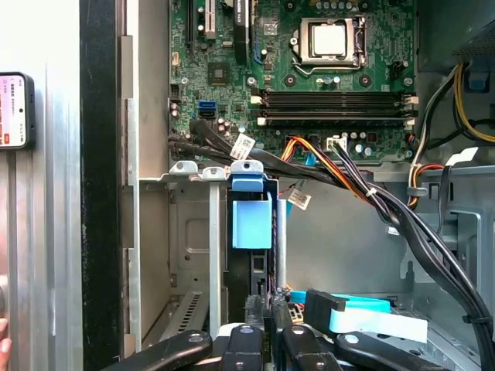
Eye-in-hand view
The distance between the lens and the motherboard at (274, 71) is 30.1 cm.
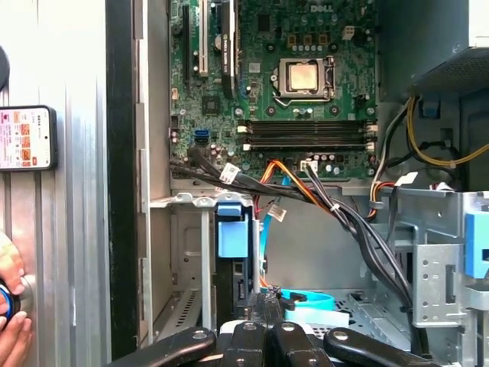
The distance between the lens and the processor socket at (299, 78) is 35.1 cm.
